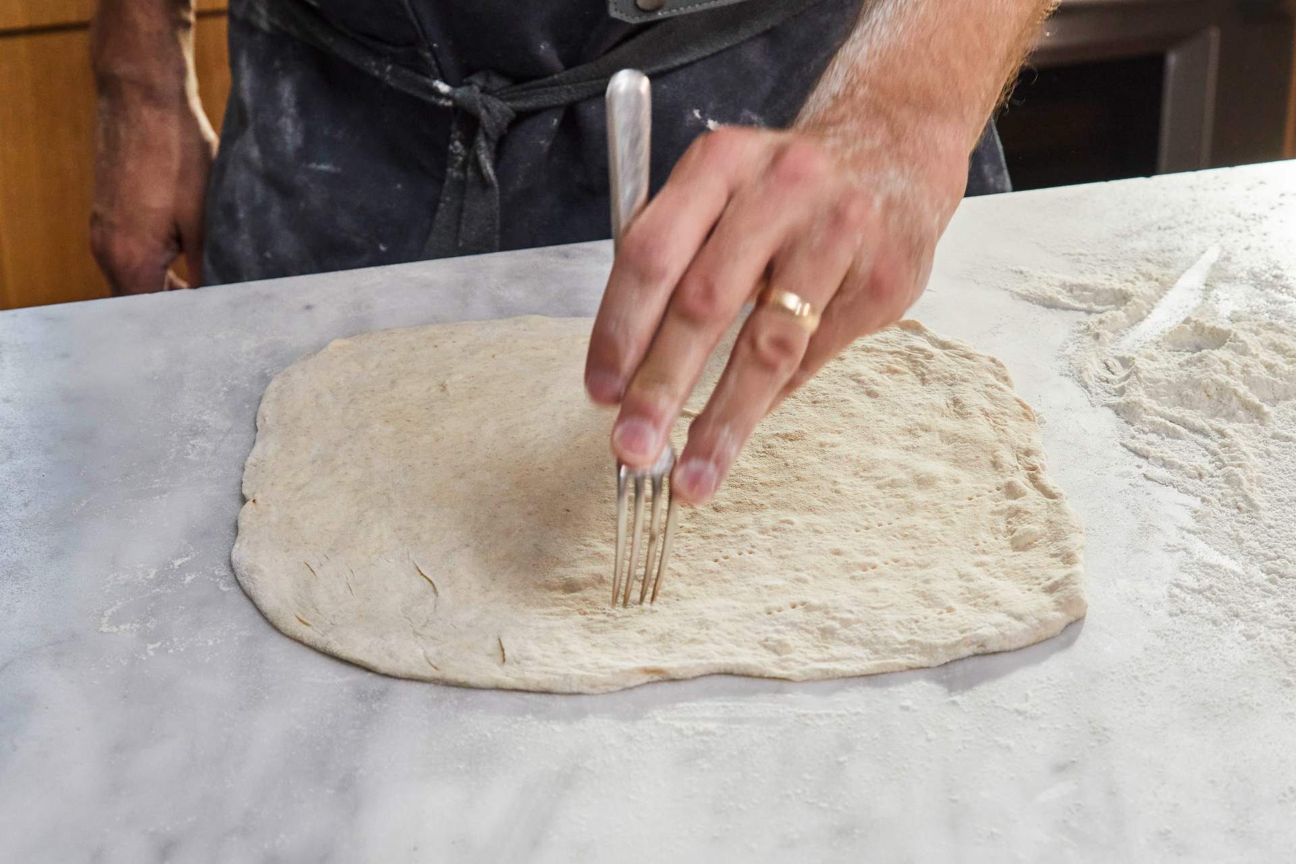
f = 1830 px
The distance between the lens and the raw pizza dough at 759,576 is 70.0cm.
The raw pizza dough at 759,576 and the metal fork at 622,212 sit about 15.7cm from each other.
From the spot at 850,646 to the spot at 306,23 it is 46.7cm.
